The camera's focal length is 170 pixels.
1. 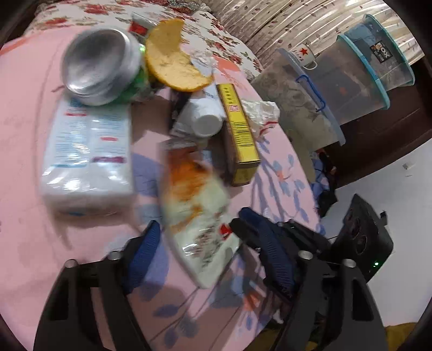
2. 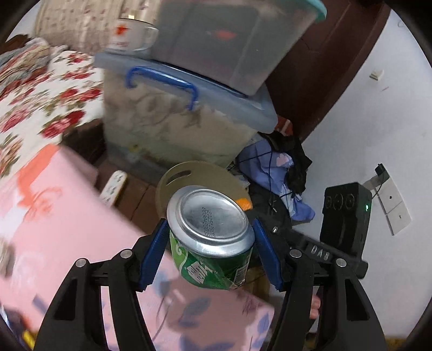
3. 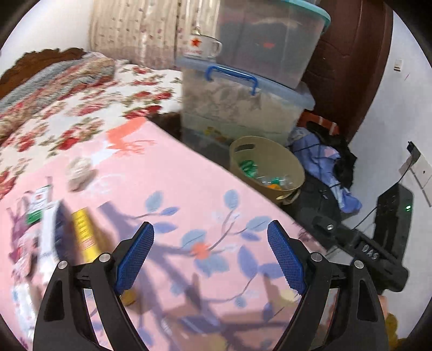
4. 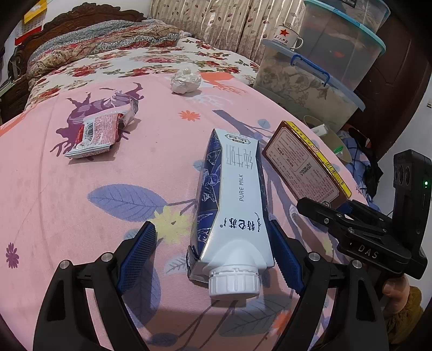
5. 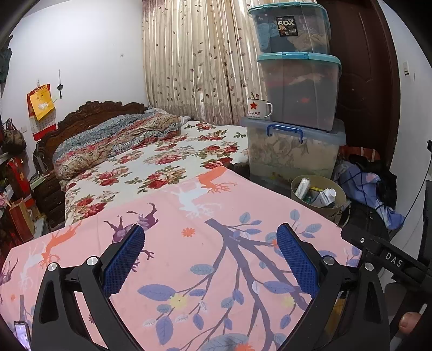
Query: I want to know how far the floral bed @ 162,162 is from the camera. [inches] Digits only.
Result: 40
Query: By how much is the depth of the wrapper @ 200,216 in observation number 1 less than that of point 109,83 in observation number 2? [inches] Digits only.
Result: 6
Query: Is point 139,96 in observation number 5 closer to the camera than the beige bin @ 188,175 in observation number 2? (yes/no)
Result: No
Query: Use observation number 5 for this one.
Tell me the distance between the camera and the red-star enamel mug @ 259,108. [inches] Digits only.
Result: 25
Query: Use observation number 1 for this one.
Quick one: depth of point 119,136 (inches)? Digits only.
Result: 4
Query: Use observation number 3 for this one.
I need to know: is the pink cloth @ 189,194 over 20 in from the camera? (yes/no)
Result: No
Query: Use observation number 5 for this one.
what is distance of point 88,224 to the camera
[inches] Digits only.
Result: 16
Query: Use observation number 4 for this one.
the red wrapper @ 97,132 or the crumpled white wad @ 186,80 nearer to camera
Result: red wrapper
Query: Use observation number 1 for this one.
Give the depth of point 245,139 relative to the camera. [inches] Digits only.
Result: 6
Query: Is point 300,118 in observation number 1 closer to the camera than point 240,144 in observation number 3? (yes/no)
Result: No
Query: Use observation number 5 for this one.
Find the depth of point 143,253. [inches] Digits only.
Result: 13
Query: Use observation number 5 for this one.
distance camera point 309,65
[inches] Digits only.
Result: 17
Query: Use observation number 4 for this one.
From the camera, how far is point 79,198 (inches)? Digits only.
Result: 5
